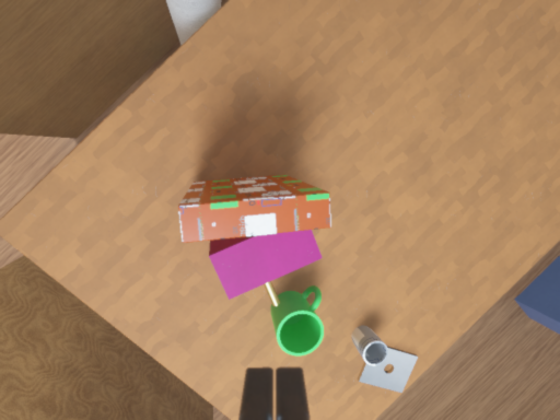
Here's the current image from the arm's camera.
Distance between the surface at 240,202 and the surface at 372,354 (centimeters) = 42
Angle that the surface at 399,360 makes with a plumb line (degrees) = 89
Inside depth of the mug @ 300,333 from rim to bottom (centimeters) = 8
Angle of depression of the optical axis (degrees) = 76
